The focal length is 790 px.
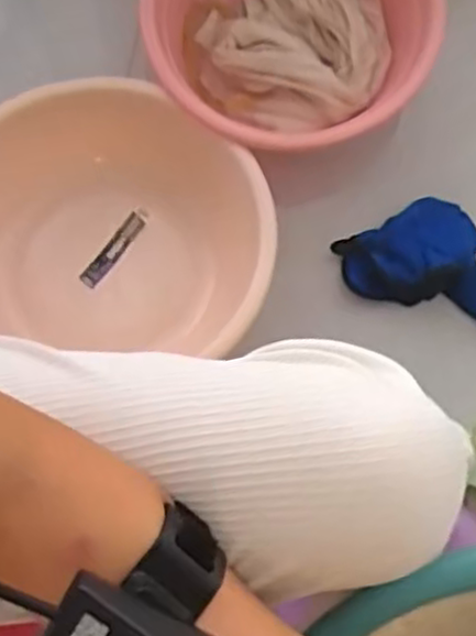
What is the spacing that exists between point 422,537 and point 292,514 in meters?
0.063

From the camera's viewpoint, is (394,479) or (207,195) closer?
(394,479)

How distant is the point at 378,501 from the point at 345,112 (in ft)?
1.807

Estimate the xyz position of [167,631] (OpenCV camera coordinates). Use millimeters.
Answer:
(-27, 119, 314)

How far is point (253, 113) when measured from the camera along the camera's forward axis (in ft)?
2.726

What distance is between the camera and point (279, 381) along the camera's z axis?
1.299 feet

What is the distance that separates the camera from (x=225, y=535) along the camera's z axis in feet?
1.229

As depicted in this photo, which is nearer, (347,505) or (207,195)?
(347,505)

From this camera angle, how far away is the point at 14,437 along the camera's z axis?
0.332 meters

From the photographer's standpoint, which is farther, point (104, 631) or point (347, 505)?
point (347, 505)

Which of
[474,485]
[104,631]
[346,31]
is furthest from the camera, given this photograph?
[346,31]

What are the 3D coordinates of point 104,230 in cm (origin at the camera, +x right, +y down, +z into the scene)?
(-14.1, -9.3, 82.6)

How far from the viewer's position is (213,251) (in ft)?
2.718

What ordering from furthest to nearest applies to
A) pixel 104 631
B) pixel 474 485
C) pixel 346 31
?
1. pixel 346 31
2. pixel 474 485
3. pixel 104 631

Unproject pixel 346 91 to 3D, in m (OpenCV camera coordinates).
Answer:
(0.114, -0.237, 0.813)

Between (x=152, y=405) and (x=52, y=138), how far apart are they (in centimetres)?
48.1

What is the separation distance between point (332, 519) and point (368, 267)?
0.490 m

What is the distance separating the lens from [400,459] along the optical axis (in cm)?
36.5

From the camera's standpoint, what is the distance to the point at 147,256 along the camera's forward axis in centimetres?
83.4

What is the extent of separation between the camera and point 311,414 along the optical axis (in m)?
0.373

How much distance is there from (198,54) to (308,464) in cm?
59.6

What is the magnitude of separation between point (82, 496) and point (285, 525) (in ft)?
0.308

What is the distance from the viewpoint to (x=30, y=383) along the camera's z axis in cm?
40.9
